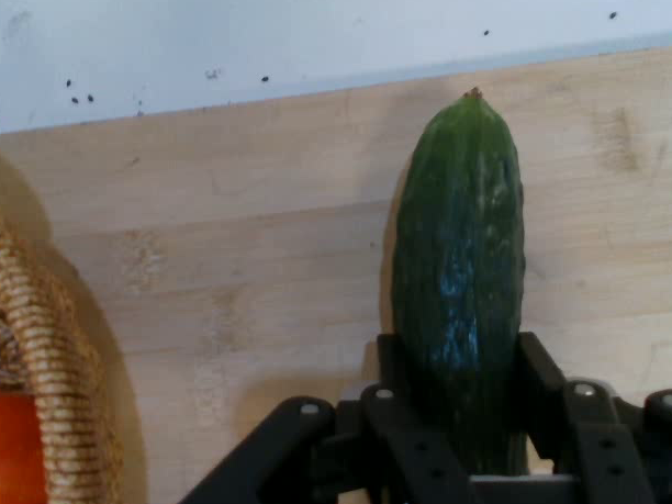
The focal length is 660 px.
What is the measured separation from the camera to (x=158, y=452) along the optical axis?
22.7cm

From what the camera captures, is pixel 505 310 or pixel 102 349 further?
pixel 102 349

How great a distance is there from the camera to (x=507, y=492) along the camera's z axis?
107mm

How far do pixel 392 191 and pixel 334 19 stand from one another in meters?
0.086

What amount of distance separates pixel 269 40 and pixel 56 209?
10.9 centimetres

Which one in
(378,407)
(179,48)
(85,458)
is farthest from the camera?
(179,48)

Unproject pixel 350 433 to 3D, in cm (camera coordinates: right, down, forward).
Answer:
(0.3, 3.7, 13.6)

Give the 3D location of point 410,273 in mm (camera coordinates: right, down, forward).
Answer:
(19, 6, 170)

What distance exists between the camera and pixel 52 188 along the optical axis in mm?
255

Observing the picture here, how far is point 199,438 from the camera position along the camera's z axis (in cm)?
22.6

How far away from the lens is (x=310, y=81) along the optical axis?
271mm

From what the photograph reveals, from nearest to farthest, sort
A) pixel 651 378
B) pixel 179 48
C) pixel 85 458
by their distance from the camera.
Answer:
pixel 85 458
pixel 651 378
pixel 179 48

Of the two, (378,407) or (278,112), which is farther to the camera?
(278,112)

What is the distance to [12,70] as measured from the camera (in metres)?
0.291

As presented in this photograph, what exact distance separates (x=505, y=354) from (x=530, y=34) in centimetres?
15.2

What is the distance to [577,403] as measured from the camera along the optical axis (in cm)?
13.0

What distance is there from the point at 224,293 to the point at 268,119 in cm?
6.8

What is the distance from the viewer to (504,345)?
0.164 metres

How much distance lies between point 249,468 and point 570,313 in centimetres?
14.2

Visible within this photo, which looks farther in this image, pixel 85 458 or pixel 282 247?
pixel 282 247

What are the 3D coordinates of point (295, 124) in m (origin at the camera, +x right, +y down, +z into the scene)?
(-0.015, -0.048, 0.250)

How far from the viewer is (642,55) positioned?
9.42 inches

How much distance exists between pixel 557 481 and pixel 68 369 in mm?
117
